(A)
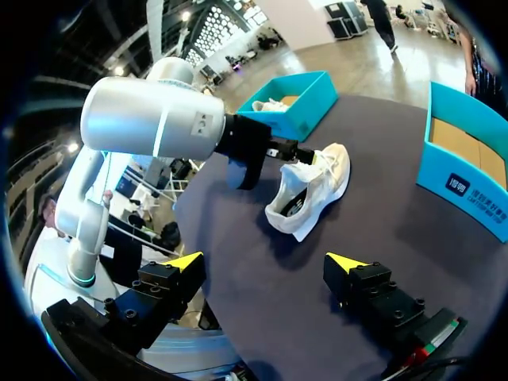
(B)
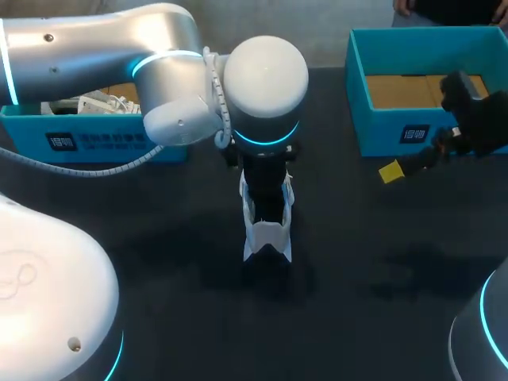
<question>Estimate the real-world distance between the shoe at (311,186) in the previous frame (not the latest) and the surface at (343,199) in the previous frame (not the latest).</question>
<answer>I'd say 4.5 inches.</answer>
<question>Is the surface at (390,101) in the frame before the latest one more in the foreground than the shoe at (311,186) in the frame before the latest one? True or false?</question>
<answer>False.</answer>
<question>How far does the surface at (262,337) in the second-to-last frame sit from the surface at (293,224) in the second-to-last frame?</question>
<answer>Roughly 12.3 inches in a straight line.</answer>
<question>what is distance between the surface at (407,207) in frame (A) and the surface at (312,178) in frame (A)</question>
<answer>I get 9.6 inches.</answer>
